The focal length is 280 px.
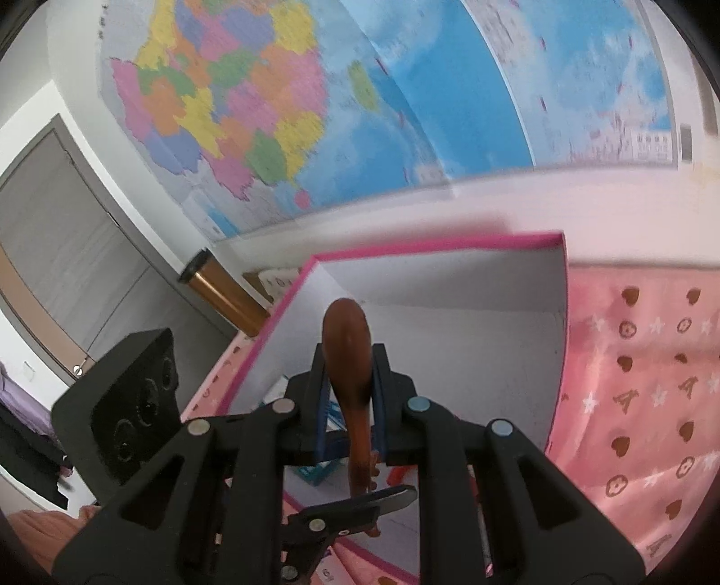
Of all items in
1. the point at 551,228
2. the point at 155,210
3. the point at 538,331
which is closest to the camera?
the point at 551,228

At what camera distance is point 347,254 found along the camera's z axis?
32.0 centimetres

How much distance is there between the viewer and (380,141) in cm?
22.2

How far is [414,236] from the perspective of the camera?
0.297 metres

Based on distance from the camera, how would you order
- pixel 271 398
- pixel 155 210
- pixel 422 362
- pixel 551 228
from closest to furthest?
pixel 551 228 < pixel 422 362 < pixel 271 398 < pixel 155 210

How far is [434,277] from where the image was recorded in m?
0.274

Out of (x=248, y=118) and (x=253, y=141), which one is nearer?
(x=248, y=118)

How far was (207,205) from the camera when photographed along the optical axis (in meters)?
0.538

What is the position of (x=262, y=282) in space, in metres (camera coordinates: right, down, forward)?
(-0.189, 0.000, 0.588)

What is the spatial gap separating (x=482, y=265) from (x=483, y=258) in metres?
0.011

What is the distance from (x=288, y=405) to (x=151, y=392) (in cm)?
7.5

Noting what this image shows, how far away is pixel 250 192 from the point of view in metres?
0.401

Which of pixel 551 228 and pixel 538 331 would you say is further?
pixel 538 331

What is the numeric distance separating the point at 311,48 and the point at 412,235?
219mm

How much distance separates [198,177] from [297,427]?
54.0cm

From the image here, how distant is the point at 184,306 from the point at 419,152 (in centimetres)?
148.2

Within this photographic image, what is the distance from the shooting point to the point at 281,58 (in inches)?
7.43

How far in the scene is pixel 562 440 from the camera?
0.479 feet

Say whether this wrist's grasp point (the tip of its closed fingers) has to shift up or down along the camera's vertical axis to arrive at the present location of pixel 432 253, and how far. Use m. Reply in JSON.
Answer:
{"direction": "up", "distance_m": 0.063}

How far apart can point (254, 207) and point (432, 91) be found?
349 mm

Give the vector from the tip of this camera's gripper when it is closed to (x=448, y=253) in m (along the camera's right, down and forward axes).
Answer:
(0.087, -0.063, 0.106)

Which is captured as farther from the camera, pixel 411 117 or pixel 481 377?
pixel 481 377

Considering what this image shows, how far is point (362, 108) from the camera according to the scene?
202 mm

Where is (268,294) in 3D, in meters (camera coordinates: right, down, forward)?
(-0.178, 0.025, 0.597)

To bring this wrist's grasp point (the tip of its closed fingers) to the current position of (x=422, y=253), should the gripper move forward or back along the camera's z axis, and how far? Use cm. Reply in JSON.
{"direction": "forward", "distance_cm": 12.4}

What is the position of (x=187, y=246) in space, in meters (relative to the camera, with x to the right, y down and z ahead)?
(-0.632, -0.143, 0.950)

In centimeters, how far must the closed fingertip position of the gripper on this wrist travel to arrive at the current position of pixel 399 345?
20.1
